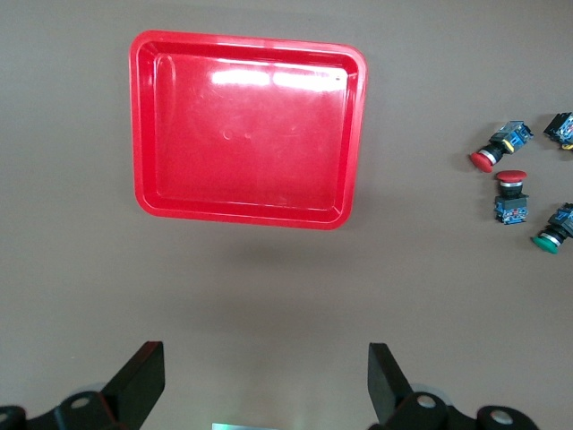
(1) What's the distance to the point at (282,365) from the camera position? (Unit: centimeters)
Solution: approximately 63.6cm
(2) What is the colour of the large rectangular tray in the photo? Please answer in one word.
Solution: Red
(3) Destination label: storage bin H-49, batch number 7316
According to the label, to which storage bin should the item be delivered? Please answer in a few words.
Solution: Storage bin H-49
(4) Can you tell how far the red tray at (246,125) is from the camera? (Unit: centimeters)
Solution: approximately 52.5cm
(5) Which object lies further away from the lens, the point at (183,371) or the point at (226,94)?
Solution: the point at (183,371)
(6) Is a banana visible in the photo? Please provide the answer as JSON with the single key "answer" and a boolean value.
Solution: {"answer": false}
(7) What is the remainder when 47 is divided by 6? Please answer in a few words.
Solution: The remainder is 5
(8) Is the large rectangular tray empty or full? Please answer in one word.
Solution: Empty
